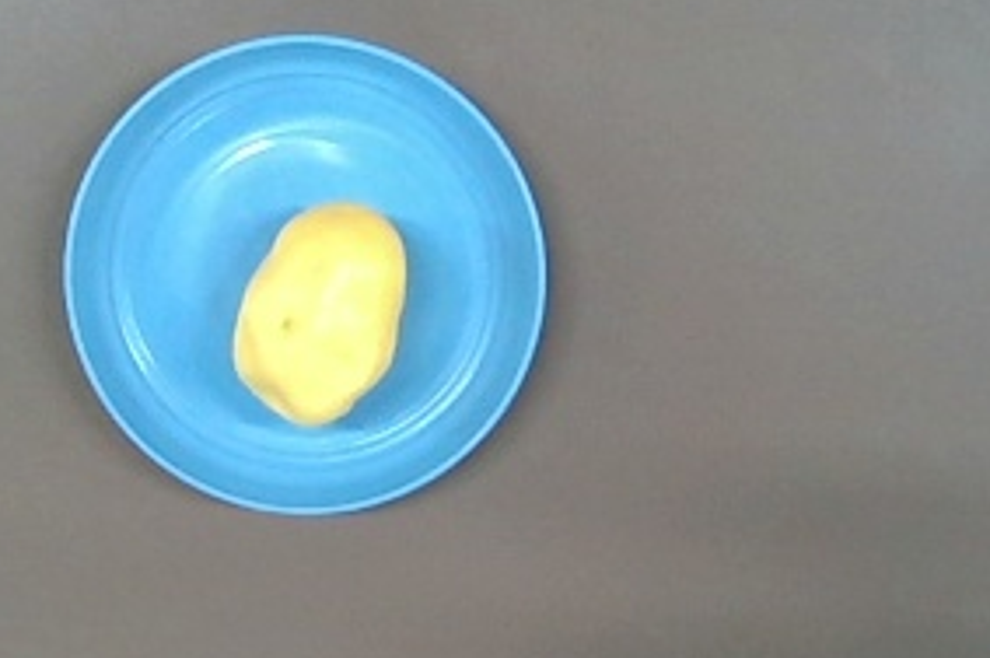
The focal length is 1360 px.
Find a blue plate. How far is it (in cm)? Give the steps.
Pixel: (271, 127)
Opposite edges: (136, 105), (475, 444)
Size in pixels = √((475 - 136)² + (444 - 105)²) = 479 px
Physical size ≈ 19.9 cm
Depth = focal length × physical size / size in pixels = 1360 × 19.9 / 479 = 56.5 cm
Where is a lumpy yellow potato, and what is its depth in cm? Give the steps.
Pixel: (323, 302)
Opposite edges: (299, 421), (342, 204)
Size in pixels = √((342 - 299)² + (421 - 204)²) = 221 px
Physical size ≈ 8.8 cm
Depth = focal length × physical size / size in pixels = 1360 × 8.8 / 221 = 54.2 cm
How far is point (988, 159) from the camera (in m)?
0.585
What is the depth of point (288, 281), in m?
0.539
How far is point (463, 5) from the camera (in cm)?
56.8
